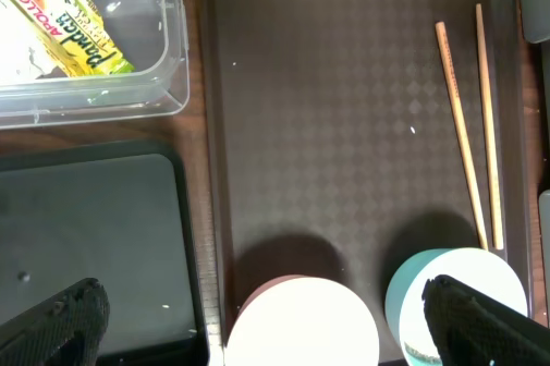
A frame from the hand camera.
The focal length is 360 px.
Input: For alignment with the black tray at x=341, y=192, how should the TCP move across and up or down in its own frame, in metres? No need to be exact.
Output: 0.07 metres to the right; 0.09 metres down
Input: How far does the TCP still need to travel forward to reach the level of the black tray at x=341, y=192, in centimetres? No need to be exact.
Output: 21 centimetres
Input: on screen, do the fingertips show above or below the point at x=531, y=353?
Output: above
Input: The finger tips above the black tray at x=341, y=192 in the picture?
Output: no
